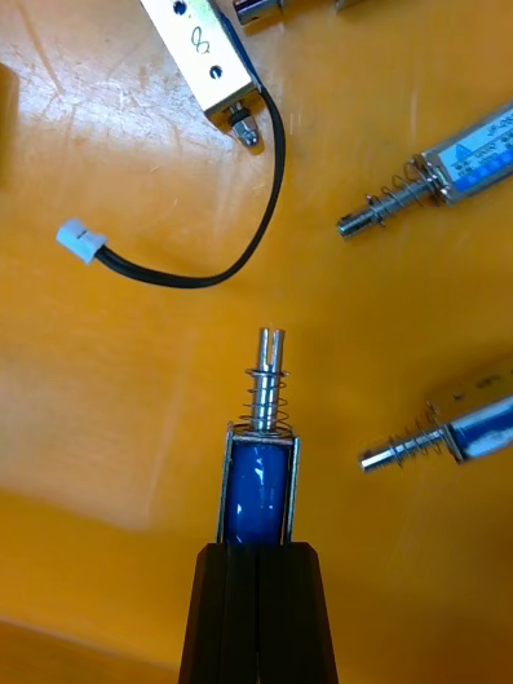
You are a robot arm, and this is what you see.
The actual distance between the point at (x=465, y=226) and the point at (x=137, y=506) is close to 124 millimeters.
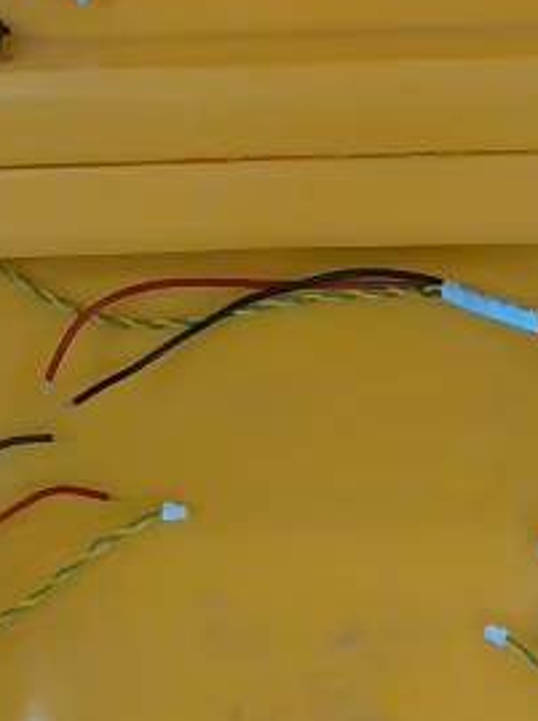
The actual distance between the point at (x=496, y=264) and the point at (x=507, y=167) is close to 69 millimeters.
